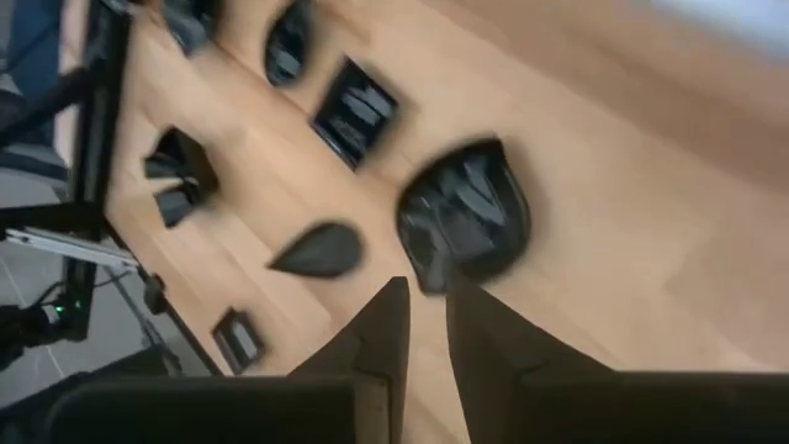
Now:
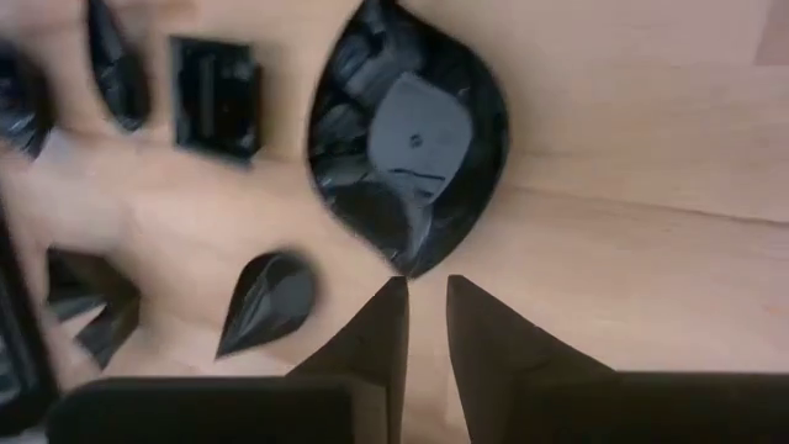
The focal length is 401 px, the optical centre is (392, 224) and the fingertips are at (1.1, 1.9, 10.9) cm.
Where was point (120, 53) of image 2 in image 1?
[297, 31]
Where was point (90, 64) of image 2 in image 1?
[273, 22]
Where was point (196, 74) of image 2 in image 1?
[349, 88]
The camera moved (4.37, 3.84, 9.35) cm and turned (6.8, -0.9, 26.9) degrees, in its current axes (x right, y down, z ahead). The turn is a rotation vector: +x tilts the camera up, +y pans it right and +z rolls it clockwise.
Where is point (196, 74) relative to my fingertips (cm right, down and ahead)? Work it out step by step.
Same point in image 1: (349, 88)
Lens distortion: small
With the camera's turn undone = (349, 88) rotated by (-6.8, 0.9, -26.9) degrees = (312, 169)
Shift in x = 312 - 196 = 116 px
Pixels from centre = 312 - 392 = -80 px
Depth = (focal length * move right - pixels from centre * move ahead) / shift = (401 * 4.37 - (-80) * 9.35) / 116 = (1752.37 - (-748)) / 116 = 2500.37 / 116 = 21.6 cm
Right of the camera: about -10.7 cm
Down from the camera: about -8.2 cm
From the fingertips = (right, down, depth) - fingertips = (-10.7, -8.2, 21.6) - (1.1, 1.9, 10.9) = (-11.8, -10.1, 10.7) cm
Between the fingers? no
